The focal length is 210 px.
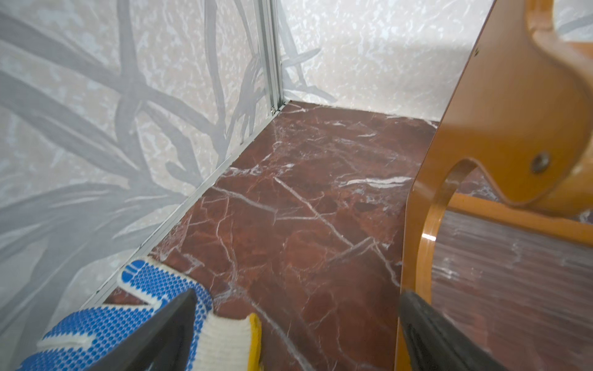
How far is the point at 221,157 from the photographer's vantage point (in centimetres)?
39.9

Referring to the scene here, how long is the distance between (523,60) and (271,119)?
1.196 feet

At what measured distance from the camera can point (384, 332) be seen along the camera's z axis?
164 mm

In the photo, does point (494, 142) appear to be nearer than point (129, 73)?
Yes

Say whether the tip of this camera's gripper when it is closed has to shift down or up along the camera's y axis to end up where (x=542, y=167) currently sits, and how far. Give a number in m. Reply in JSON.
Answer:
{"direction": "up", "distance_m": 0.055}

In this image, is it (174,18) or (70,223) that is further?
(174,18)

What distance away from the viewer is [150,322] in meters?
0.075

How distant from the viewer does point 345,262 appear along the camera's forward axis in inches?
8.10

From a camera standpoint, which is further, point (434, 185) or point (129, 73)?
point (129, 73)

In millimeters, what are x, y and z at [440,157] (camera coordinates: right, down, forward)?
(112, -20, 160)

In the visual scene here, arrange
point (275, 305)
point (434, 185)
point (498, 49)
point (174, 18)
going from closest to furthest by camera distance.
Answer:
point (498, 49), point (434, 185), point (275, 305), point (174, 18)

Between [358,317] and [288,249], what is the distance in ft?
0.281

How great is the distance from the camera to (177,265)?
215mm

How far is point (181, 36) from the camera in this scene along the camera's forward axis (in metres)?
0.280

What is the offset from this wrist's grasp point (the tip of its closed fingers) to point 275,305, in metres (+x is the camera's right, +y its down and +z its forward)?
(-0.017, 0.050, 0.089)

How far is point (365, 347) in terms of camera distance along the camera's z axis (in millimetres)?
158

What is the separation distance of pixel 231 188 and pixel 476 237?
288 millimetres

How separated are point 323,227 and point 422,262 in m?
0.103

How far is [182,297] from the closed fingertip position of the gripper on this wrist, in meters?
0.049

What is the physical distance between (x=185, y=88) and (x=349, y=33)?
11.90 inches

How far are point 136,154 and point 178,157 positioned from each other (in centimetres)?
5.9

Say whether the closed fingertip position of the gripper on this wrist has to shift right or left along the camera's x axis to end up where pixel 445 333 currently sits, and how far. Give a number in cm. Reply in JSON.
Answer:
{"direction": "right", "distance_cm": 4.8}

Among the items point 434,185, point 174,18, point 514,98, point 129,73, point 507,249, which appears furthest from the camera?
point 174,18

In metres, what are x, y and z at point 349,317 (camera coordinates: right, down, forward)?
(0.045, 0.103, 0.173)

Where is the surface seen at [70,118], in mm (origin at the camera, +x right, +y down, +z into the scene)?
(-217, -60, 200)

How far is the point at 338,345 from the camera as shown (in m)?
0.160

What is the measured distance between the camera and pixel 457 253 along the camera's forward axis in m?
0.206
